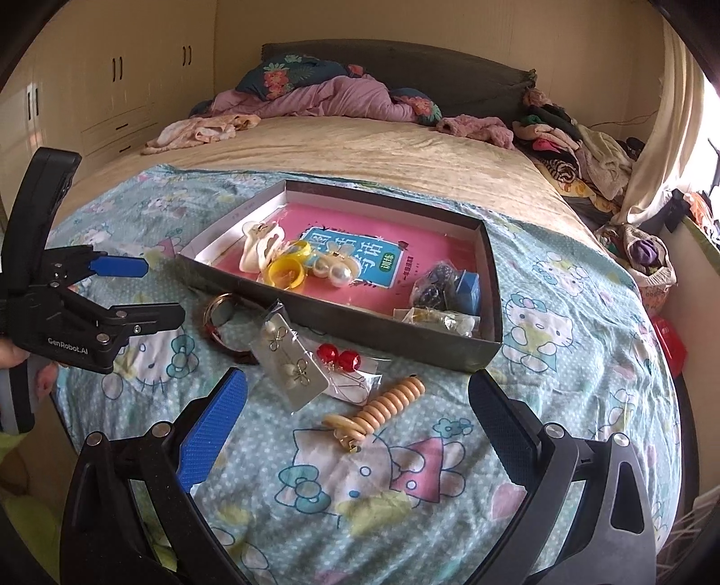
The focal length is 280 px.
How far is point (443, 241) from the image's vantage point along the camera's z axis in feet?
1.177

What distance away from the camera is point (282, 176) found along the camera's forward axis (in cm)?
49.6

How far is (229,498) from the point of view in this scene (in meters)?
0.129

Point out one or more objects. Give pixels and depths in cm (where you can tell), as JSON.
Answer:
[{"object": "shallow box", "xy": [342, 322], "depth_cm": 21.1}, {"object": "bed", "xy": [563, 288], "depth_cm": 31.4}, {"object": "wooden spiral hair tie", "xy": [383, 405]}]

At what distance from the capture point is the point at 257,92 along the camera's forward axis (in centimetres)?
108.7

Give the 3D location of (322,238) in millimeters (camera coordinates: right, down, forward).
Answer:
(-43, -71, 335)

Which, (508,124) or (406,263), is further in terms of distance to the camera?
(508,124)

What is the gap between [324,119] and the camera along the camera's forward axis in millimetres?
1177

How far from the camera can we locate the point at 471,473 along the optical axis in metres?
0.145

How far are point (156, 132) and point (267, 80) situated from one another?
1.448m

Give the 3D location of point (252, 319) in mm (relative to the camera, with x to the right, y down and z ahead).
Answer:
(-95, 21, 236)

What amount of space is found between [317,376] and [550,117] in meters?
1.916

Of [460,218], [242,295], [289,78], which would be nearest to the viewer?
[242,295]

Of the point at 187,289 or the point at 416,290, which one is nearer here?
the point at 416,290

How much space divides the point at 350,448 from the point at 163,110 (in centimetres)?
280.4

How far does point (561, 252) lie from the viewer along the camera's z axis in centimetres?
38.9

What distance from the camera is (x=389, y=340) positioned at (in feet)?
0.694

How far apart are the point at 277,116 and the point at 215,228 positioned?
4.649 ft
